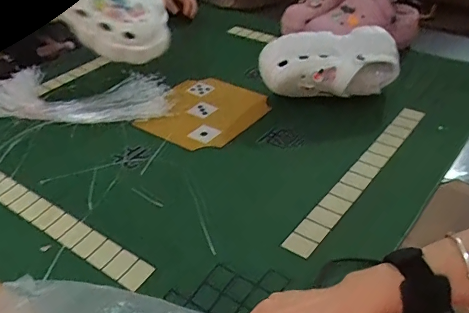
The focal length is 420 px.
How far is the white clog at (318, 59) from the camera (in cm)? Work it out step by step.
Edge pixels: (258, 71), (400, 57)
Real span ≈ 25.9 cm
Apparent span = √((400 - 258)² + (71 - 57)²) = 143 px
Distance = focal length × real span / apparent span = 420 × 25.9 / 143 = 76.1 cm
